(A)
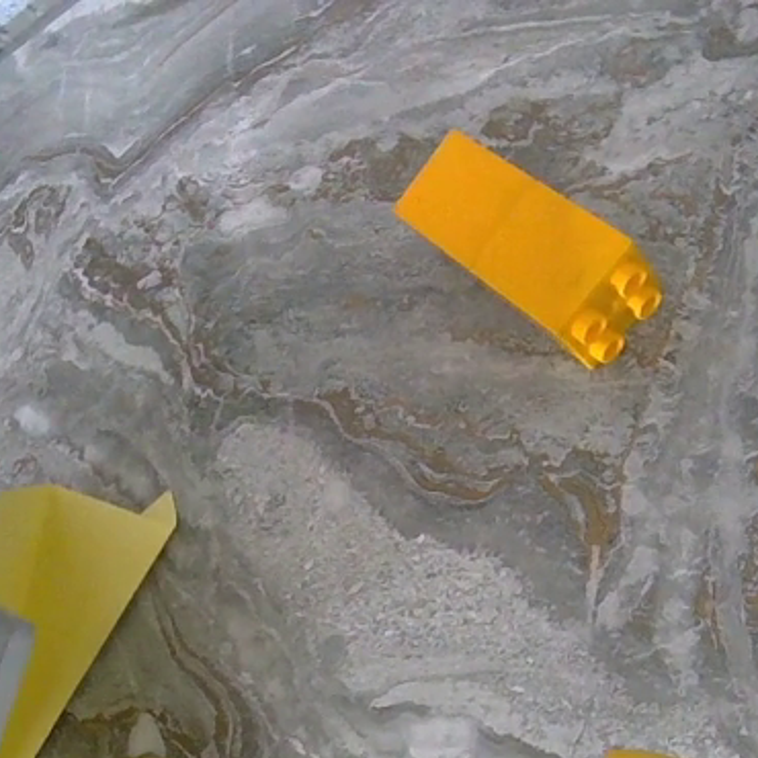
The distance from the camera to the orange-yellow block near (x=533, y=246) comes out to 226 mm.
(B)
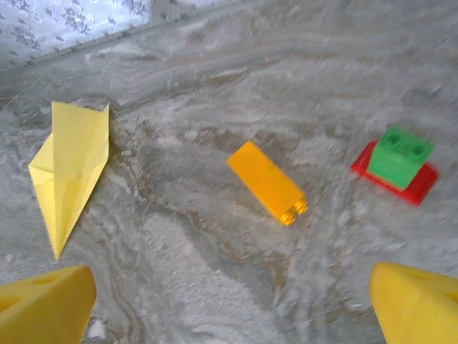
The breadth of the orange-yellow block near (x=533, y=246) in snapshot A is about 32 mm.
